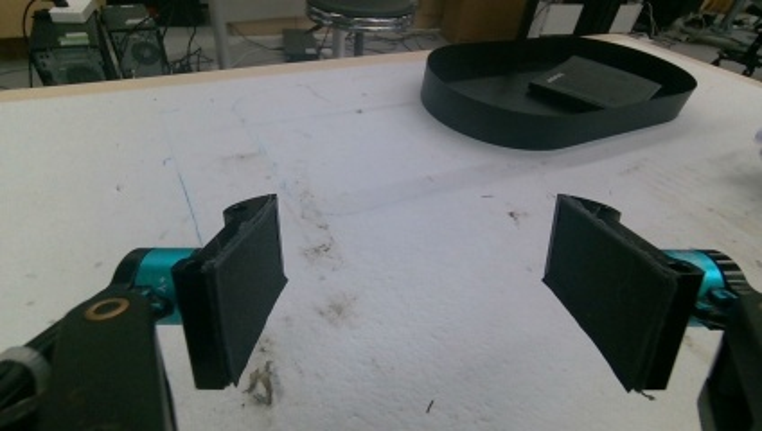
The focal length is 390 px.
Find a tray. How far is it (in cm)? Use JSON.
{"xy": [502, 135], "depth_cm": 30.1}
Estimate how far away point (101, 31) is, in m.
1.262
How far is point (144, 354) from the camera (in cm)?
5.1
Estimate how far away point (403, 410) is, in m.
0.139
